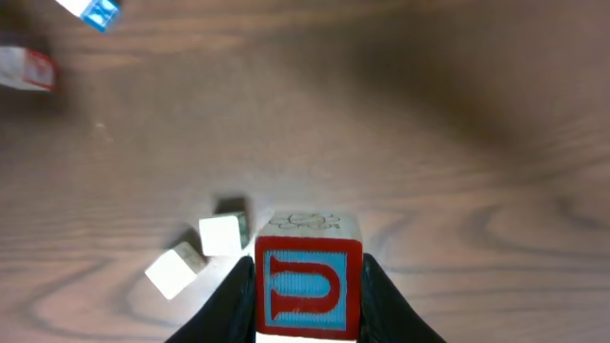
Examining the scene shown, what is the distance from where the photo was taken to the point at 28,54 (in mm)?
267

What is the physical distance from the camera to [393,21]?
27.1 centimetres

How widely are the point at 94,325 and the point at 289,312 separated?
0.305 m

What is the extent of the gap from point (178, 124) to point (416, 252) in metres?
0.244

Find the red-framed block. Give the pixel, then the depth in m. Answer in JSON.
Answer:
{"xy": [307, 295], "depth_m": 0.083}

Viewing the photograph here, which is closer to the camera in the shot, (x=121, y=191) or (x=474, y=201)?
(x=474, y=201)

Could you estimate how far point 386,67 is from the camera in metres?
0.272

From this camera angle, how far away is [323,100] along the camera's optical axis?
276mm

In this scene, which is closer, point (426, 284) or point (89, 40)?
point (426, 284)

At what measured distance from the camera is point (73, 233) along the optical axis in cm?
29.3

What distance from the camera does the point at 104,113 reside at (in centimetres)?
29.0

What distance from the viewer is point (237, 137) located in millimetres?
281

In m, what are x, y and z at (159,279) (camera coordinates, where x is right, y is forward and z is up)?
(-0.118, 0.255, -0.091)

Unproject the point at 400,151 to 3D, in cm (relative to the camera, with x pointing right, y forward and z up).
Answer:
(8.6, 27.1, 1.6)

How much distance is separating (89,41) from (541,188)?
432 mm

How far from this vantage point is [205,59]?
0.283 metres

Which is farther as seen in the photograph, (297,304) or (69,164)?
(69,164)

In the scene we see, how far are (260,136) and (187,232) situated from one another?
112 mm
